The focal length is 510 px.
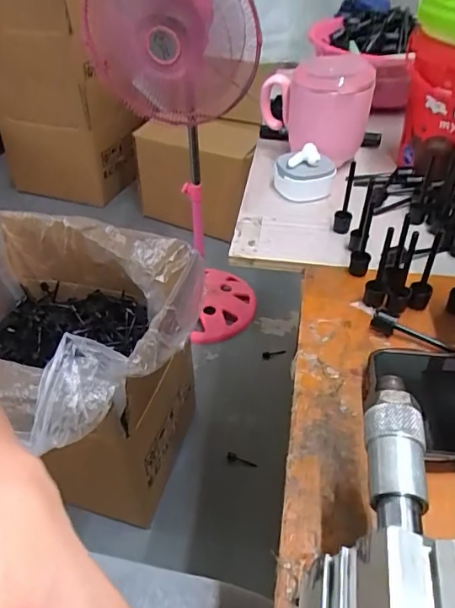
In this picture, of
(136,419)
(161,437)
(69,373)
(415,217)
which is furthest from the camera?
(161,437)

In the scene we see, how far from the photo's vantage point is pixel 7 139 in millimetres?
1969

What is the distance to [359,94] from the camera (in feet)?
1.589

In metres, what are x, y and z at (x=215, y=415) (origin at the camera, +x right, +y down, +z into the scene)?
(-0.028, 0.253, 1.145)

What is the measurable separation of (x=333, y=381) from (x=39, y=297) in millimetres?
894

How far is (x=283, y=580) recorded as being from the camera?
0.236 metres

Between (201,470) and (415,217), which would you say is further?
(201,470)

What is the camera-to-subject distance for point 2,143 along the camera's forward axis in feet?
6.503

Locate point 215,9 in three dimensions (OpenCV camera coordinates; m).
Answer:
(-0.023, -0.523, 0.913)

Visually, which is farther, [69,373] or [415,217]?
[69,373]

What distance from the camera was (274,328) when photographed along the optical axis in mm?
1370

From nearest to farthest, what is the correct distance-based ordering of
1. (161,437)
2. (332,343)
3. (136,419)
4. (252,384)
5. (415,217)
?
(332,343) → (415,217) → (136,419) → (161,437) → (252,384)

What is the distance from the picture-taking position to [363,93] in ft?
1.601

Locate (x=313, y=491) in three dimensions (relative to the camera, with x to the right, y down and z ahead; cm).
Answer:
(4.5, 9.9, 27.0)

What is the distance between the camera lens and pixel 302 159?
483 millimetres

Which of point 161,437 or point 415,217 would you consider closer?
point 415,217

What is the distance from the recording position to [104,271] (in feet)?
3.261

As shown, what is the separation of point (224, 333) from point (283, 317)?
6.88 inches

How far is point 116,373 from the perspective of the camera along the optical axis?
666 millimetres

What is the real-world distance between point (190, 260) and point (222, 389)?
45.0cm

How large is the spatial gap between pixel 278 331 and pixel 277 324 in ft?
0.073

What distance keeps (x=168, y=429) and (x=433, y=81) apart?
71.4cm

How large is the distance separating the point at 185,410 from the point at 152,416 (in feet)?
0.770
